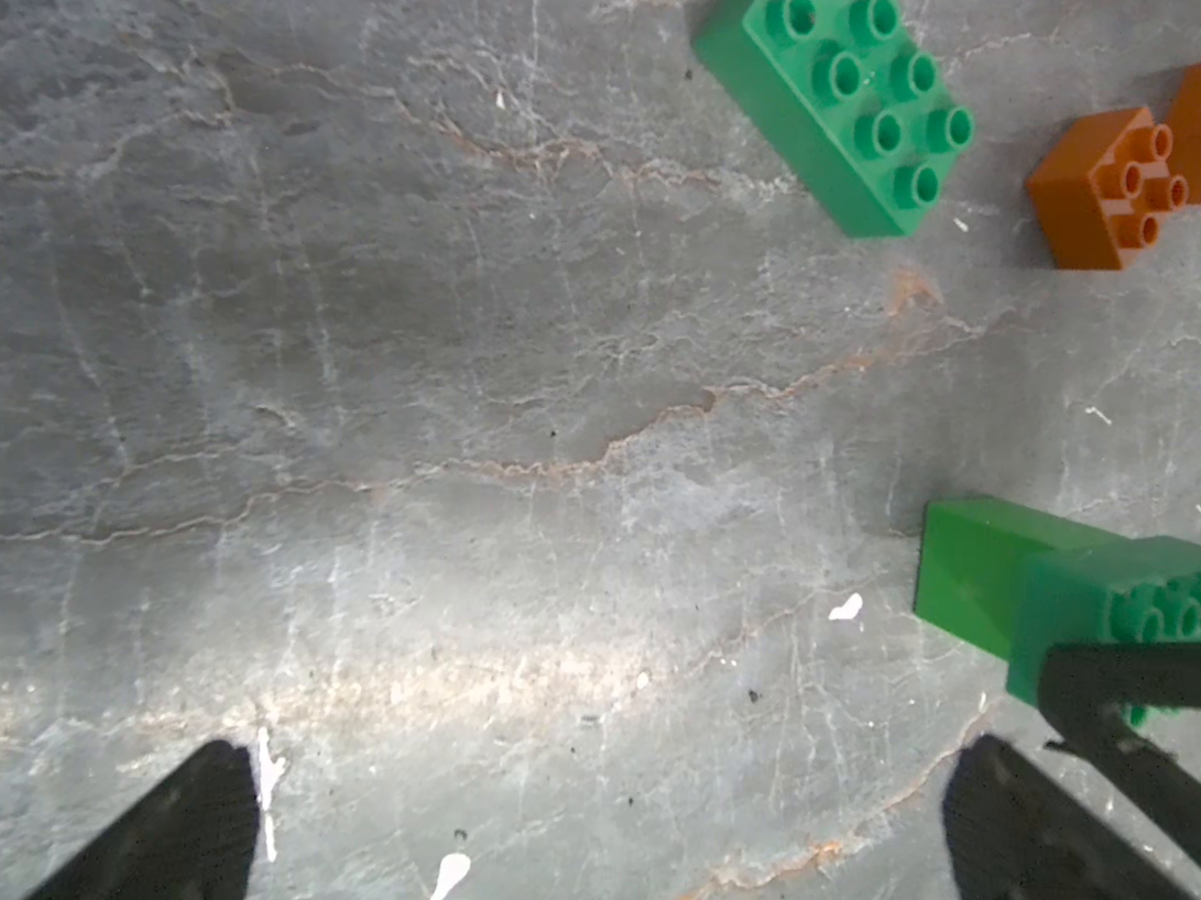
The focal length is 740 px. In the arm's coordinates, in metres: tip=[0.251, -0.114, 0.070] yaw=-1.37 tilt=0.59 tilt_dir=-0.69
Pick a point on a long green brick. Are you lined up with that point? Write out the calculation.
Long green brick: pixel (805, 45)
Going straight down, the gripper lands at: (453, 584)
Error right in the picture ≈ 0.071 m
Error up in the picture ≈ 0.103 m
Picture right, in the arm's axes = (cos(yaw), sin(yaw)) = (cos(-1.37), sin(-1.37)) = (0.199, -0.980)
Picture up, in the arm's axes = (-sin(yaw), cos(yaw)) = (0.980, 0.199)
Move = error right × picture right + error up × picture up = 0.071 × (0.199, -0.980) + 0.103 × (0.980, 0.199) = (0.115, -0.049) m
Target = tip + move = (0.251, -0.114) + (0.115, -0.049) = (0.366, -0.163) m
Distance to move = √(0.115² + (-0.049)²) = 0.125 m
Lined up (within 0.02 m)? 0.125 ≥ 0.02, so no
